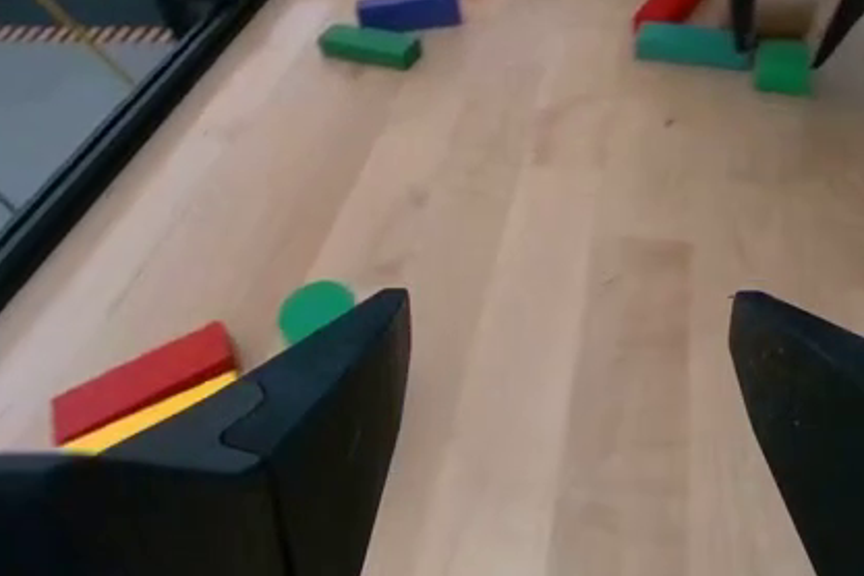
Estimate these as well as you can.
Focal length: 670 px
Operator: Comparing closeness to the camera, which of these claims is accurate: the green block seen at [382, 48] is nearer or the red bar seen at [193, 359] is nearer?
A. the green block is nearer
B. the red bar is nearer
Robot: B. the red bar is nearer
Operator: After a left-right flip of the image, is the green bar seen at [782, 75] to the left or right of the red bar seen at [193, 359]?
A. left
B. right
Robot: A. left
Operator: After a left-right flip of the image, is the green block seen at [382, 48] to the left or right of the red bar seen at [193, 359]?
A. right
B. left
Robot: B. left
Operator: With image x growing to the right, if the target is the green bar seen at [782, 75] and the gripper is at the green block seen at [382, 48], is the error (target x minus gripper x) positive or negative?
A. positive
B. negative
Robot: A. positive
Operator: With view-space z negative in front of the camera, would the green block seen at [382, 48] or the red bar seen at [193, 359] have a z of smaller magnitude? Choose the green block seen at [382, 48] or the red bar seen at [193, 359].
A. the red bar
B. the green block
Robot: A. the red bar
